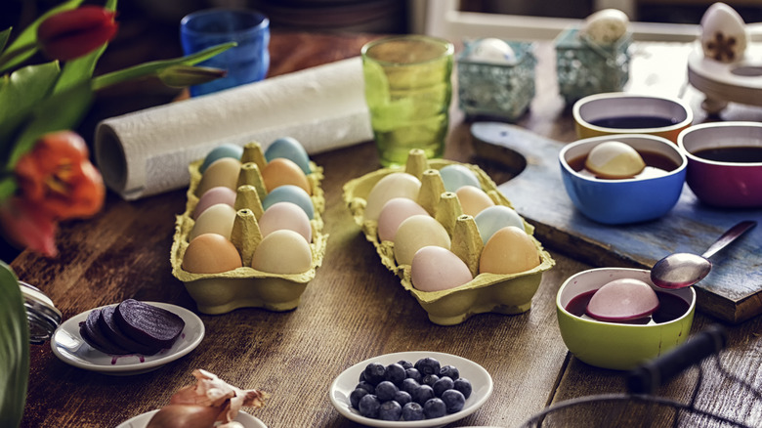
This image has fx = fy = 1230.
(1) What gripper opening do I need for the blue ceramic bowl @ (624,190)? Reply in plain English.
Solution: Maybe 4.0 inches.
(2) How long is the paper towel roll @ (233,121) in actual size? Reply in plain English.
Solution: Maybe 11.0 inches.
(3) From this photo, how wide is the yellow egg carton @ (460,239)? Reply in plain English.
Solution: About 4.1 inches, judging by the image.
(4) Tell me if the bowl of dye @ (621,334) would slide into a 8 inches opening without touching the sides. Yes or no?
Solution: yes
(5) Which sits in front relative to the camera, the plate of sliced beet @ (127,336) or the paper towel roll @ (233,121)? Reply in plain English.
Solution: The plate of sliced beet.
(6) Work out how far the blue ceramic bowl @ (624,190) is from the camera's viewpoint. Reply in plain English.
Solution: That's 40.7 inches.
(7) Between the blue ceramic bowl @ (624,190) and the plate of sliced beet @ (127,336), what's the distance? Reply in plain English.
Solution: My estimate is 16.8 inches.
